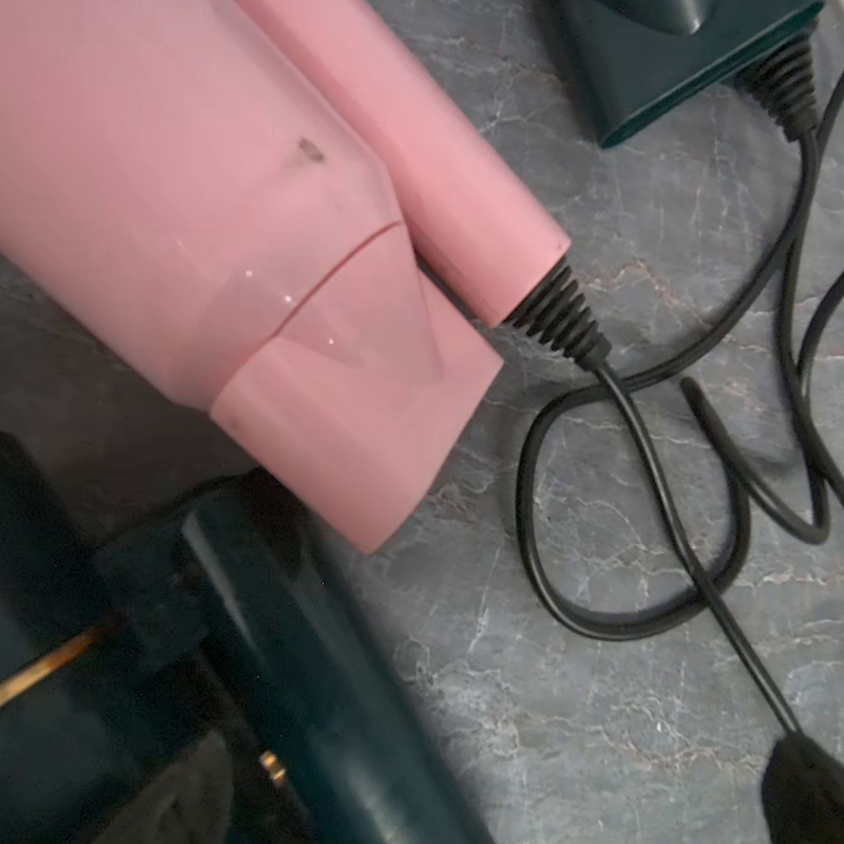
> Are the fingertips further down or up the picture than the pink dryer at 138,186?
down
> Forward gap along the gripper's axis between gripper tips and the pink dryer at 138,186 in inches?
~1.4 inches
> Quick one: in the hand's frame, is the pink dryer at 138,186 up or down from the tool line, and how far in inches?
3.2 inches up
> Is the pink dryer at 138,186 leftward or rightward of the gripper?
left
